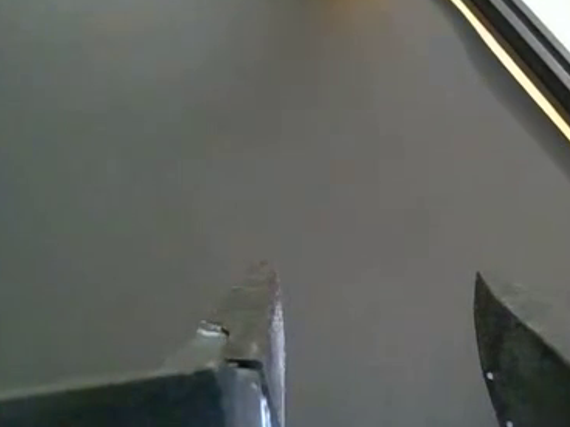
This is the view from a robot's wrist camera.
- the spot at pixel (282,166) depth from viewpoint: 0.292 metres.
- the spot at pixel (536,217) depth from viewpoint: 0.266 metres.
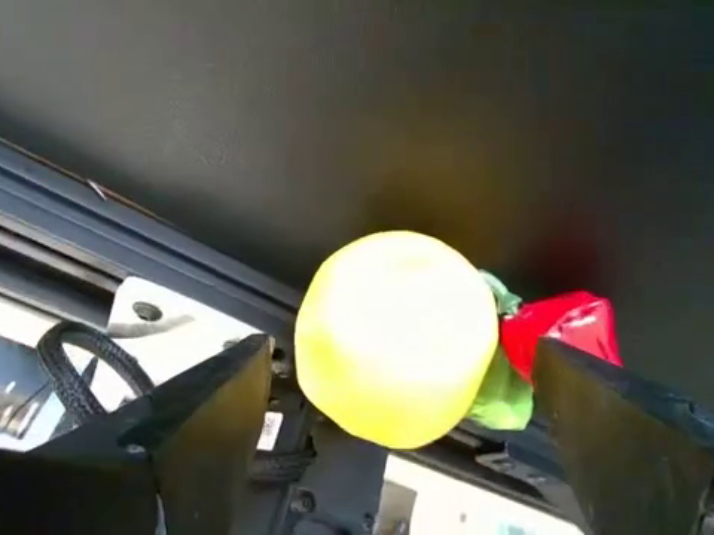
- the spot at pixel (11,286) depth from viewpoint: 0.163 metres.
- the spot at pixel (470,449) depth from viewpoint: 0.211 metres.
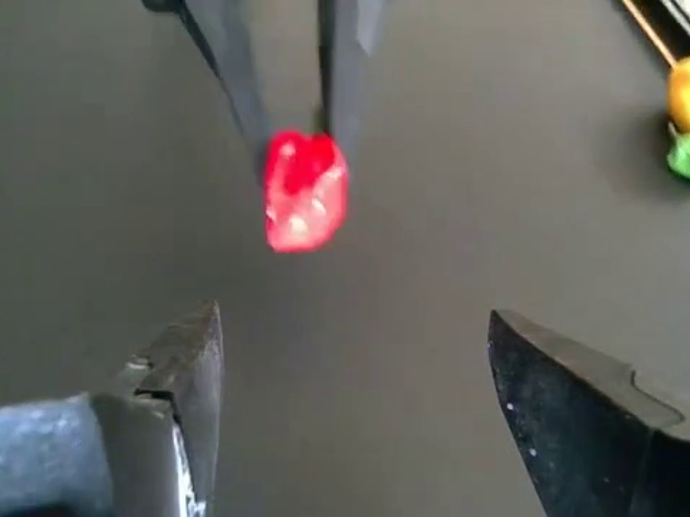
- the spot at pixel (528,431) depth from viewpoint: 0.089 metres.
- the spot at pixel (101,132) depth from viewpoint: 0.301 metres.
